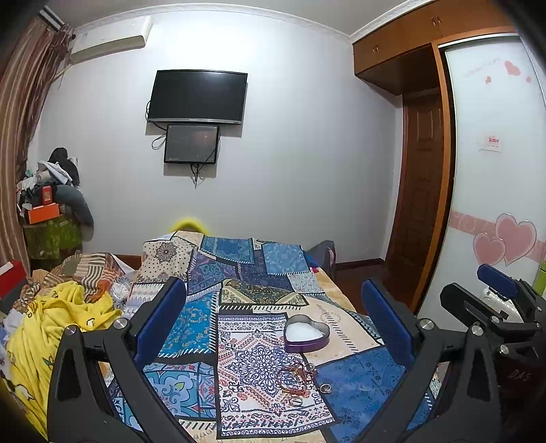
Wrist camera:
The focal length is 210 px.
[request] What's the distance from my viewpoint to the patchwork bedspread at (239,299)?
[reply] Estimated at 513 millimeters.
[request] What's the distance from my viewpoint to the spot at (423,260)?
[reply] Estimated at 1632 millimeters.
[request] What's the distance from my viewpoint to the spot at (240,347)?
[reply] Estimated at 372 millimeters.
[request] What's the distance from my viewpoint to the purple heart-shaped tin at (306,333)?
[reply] Estimated at 398 millimeters.
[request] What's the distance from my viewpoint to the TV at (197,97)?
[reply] Estimated at 1278 millimeters.
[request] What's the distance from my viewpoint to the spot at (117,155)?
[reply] Estimated at 1250 millimeters.
